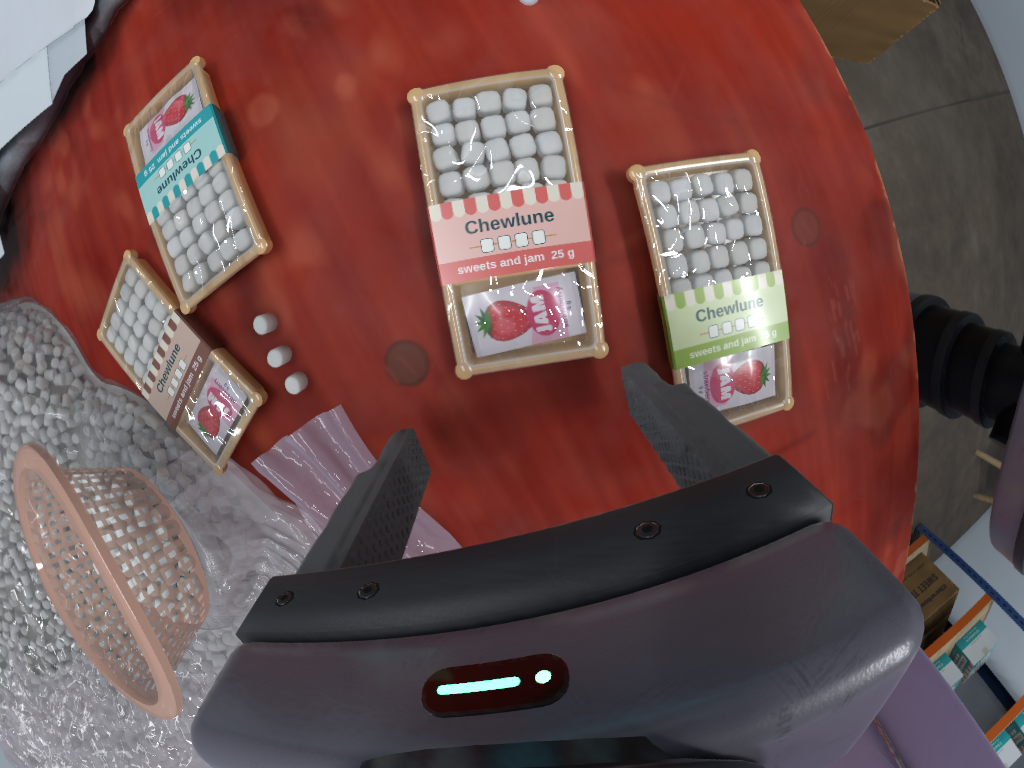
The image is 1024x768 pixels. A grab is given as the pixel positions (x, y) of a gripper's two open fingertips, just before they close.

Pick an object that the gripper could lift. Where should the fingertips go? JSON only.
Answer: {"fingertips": [[413, 237], [605, 206]]}

